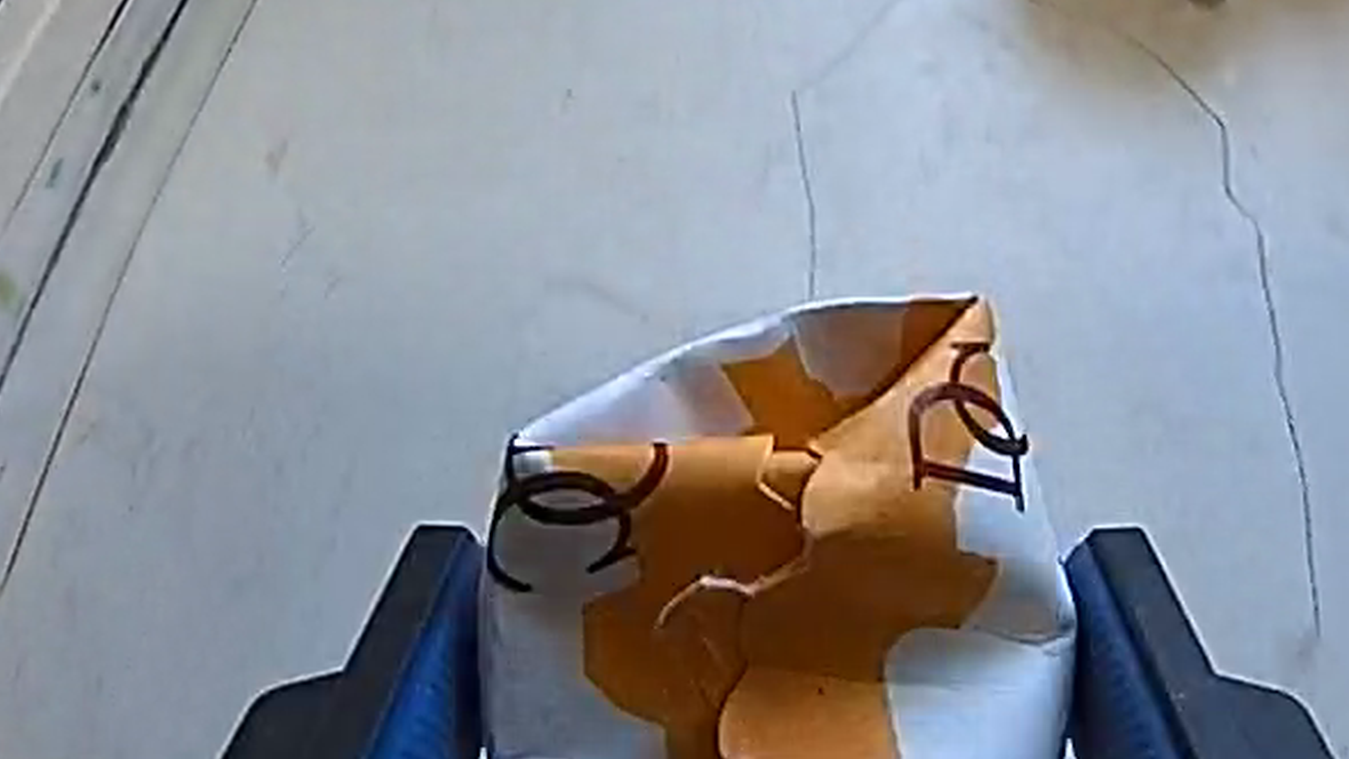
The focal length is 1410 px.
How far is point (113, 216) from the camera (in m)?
0.275
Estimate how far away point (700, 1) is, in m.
0.309
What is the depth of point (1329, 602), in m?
0.227
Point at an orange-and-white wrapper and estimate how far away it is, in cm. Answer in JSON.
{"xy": [769, 577], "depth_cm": 9.8}
